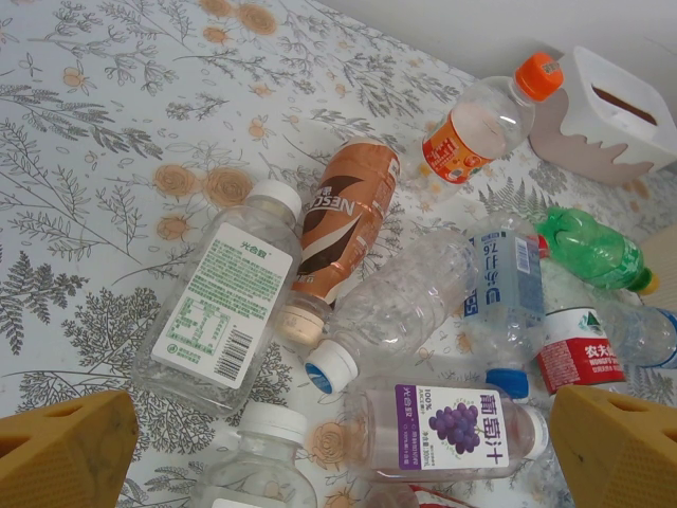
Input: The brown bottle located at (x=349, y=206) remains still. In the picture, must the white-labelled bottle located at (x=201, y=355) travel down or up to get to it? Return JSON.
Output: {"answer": "up"}
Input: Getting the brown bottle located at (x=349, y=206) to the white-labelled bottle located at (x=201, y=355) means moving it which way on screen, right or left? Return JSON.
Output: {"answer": "left"}
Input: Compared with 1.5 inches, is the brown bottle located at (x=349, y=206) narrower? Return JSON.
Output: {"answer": false}
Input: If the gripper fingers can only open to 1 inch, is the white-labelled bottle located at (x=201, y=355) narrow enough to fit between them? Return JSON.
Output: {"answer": false}
